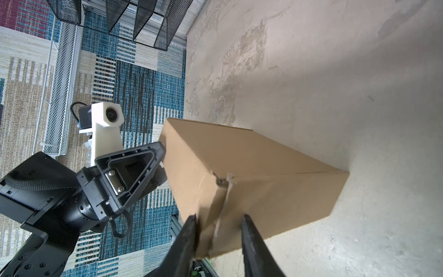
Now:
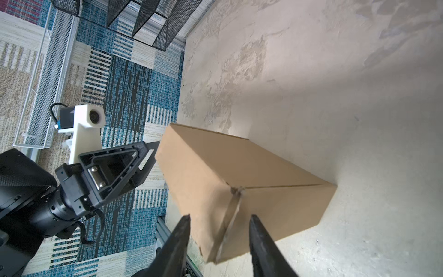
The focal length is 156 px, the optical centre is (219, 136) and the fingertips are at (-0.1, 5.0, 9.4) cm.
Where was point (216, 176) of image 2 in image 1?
[204, 167]
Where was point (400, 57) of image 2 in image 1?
[422, 20]
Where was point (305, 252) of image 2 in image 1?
[319, 250]
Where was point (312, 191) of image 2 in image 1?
[317, 178]
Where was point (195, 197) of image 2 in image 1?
[188, 190]
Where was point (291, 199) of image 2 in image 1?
[291, 188]
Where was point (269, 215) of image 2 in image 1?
[267, 206]
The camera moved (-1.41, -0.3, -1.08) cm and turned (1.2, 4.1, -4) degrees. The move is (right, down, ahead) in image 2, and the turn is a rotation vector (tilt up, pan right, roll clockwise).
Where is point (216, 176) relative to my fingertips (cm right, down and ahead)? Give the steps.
Same point in image 1: (204, 167)
Lens distortion: small
Without the rotation = (204, 167) rotated by (-1.2, -4.1, 4) degrees = (190, 169)
Disparity in x = 190 - 216 = -26 px
Pixels from centre = 190 - 219 = -29 px
Depth = (focal length · move right - pixels from centre · move ahead) / disparity = (156 · (-1.41) - (-29) · (-1.08)) / (-26) = (-219.96 - 31.32) / (-26) = -251.28 / (-26) = 9.7 cm
Right of the camera ≈ -0.2 cm
Down from the camera ≈ 2.3 cm
From the fingertips = (right, down, depth) - fingertips = (-0.2, 2.3, 9.7) - (-0.1, 5.0, 9.4) = (-0.1, -2.7, 0.3) cm
If I closed now, would that point be between the fingertips? no
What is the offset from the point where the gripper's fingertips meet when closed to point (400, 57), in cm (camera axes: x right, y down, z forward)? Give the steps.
Same point in image 1: (422, 20)
Lens distortion: small
Without the rotation = (422, 20) rotated by (-1.2, -4.1, 4) degrees = (399, 47)
Disparity in y = 47 - 57 = -10 px
Pixels from centre = 47 - 136 = -89 px
Depth = (focal length · move down - pixels from centre · move ahead) / disparity = (156 · (-0.3) - (-89) · (-1.08)) / (-10) = (-46.8 - 96.12) / (-10) = -142.92 / (-10) = 14.3 cm
Right of the camera ≈ 16.7 cm
Down from the camera ≈ -6.8 cm
From the fingertips = (right, down, depth) - fingertips = (16.7, -6.8, 14.3) - (-0.1, 5.0, 9.4) = (16.8, -11.8, 4.9) cm
If I closed now, would that point be between the fingertips? no
